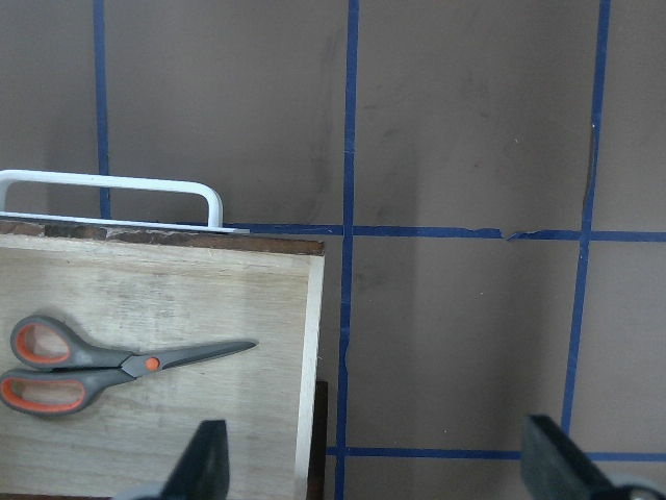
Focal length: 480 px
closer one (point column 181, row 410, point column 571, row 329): Point column 181, row 410.
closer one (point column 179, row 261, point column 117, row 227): Point column 117, row 227.
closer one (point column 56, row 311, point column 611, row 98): Point column 56, row 311.
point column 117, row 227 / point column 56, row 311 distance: 11.3 centimeters.
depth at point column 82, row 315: 37.0 centimeters.
